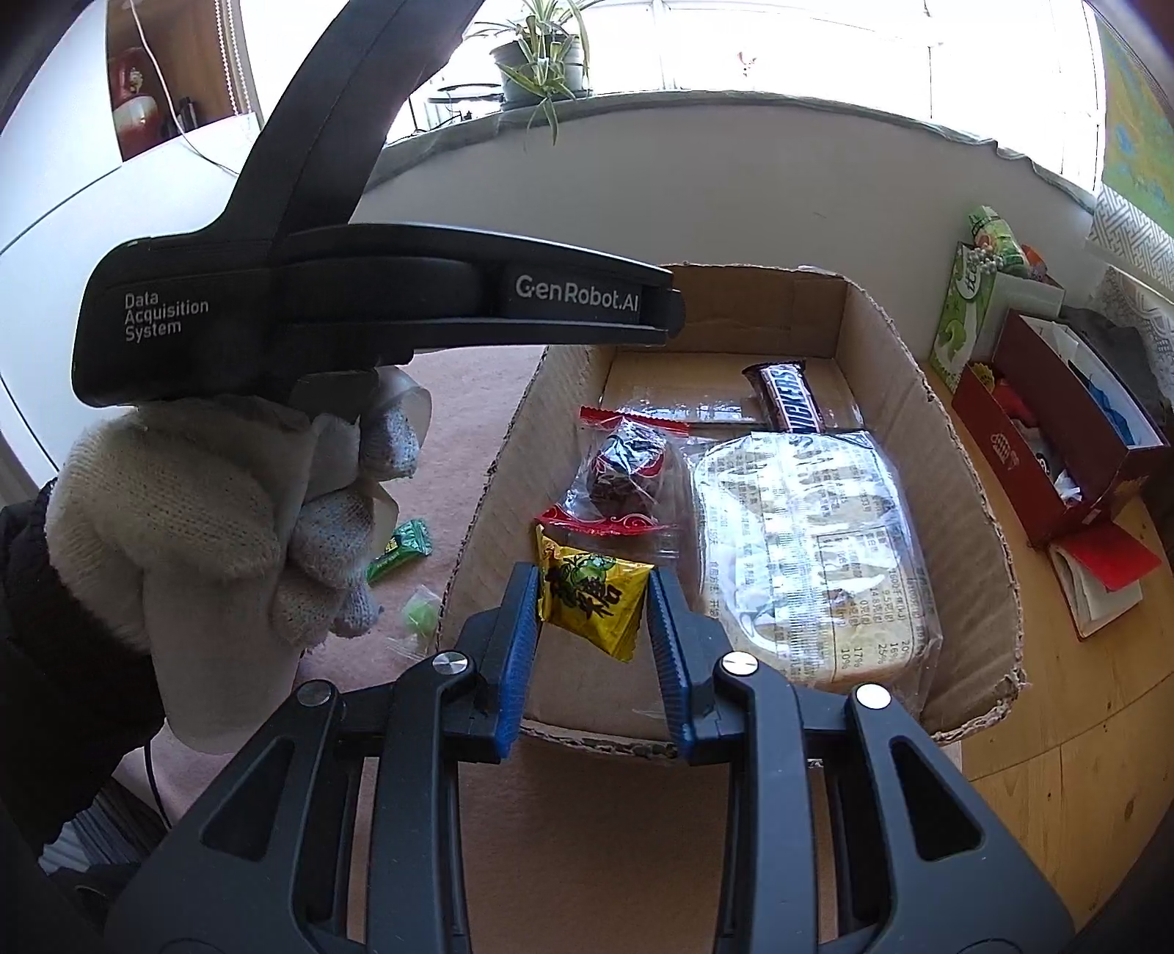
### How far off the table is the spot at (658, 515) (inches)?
0.9 in

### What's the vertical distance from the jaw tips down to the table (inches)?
2.1 in

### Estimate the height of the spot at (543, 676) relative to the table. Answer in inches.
0.0 in

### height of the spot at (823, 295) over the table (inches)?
2.1 in

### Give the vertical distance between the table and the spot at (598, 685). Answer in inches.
0.0 in

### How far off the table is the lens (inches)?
6.7 in

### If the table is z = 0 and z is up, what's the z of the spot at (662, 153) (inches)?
3.8 in

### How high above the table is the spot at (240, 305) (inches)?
6.3 in

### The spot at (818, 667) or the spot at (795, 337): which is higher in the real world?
The spot at (818, 667)

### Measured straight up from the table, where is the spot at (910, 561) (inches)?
2.0 in

